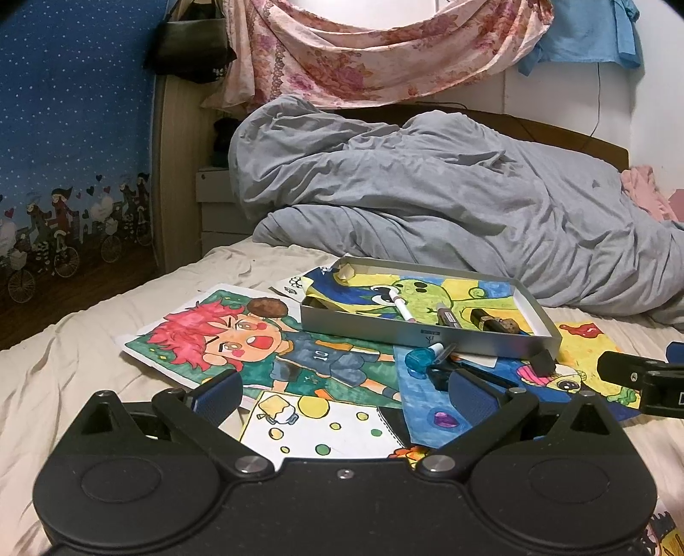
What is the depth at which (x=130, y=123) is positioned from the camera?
81.2cm

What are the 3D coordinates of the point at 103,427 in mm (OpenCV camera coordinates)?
(-74, 41, 70)

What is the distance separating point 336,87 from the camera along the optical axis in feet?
3.91

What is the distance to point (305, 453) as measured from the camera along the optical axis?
0.22m

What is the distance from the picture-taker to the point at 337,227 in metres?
0.74

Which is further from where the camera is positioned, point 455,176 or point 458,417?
point 455,176

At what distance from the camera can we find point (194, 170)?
1.19 metres

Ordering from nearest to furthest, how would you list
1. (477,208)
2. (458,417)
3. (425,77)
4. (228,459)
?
(228,459), (458,417), (477,208), (425,77)

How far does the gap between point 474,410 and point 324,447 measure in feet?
0.51

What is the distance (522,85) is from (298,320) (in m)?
1.51

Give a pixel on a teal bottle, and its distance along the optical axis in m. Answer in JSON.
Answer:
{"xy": [417, 359], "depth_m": 0.345}

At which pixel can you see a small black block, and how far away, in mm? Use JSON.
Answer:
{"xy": [544, 363], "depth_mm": 327}

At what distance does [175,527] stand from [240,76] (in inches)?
56.59

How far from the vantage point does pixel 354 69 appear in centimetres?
110.5

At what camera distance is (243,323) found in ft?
1.34

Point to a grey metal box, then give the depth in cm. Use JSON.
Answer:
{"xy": [409, 332], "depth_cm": 38.0}

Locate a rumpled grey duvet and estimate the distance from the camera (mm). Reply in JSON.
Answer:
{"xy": [427, 202], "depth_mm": 657}

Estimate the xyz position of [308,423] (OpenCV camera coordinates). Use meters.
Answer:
(-0.032, 0.110, 0.254)

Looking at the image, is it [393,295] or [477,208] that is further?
[477,208]

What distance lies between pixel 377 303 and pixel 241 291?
0.22 metres

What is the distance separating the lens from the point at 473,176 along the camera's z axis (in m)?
0.66
